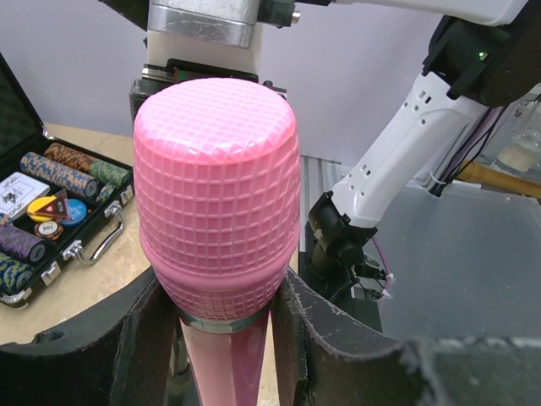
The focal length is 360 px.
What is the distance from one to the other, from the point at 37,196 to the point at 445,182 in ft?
2.57

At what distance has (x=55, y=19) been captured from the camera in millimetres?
629

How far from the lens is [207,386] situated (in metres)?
0.15

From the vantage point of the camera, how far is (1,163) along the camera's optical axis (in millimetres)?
589

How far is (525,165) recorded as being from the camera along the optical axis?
86.8 cm

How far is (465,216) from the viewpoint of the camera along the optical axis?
774 millimetres

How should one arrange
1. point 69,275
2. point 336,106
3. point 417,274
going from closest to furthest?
point 69,275
point 417,274
point 336,106

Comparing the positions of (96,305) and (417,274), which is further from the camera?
(417,274)

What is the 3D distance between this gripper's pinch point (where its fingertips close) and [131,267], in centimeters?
44.9

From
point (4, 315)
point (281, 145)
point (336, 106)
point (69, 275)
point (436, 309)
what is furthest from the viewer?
point (336, 106)

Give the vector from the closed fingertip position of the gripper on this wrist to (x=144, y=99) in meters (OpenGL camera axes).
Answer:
(-0.042, 0.076, -0.025)

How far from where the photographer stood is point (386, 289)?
60.3 cm

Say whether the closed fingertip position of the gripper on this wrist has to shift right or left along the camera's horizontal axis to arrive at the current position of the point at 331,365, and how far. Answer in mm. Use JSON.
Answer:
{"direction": "right", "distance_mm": 28}

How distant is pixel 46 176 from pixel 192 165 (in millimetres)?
641

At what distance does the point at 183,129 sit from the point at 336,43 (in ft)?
2.09

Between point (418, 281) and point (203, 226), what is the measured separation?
621mm

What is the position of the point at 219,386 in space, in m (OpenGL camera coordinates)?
(-0.021, -0.076, -0.147)

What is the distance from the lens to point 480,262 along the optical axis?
0.69 meters

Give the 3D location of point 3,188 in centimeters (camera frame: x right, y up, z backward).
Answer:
(-44.1, 2.5, -56.4)

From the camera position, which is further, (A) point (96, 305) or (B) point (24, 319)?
(B) point (24, 319)

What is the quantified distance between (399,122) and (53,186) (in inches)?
21.66

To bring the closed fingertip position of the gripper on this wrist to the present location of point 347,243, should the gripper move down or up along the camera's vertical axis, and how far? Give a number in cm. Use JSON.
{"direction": "down", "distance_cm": 2.9}

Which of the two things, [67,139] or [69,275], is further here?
[67,139]

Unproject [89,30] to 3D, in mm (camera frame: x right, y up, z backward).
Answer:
(-333, 317, -640)

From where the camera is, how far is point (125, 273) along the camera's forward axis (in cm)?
53.4

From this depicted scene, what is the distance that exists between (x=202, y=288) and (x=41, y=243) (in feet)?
1.69

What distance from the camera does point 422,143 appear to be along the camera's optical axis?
41.5cm
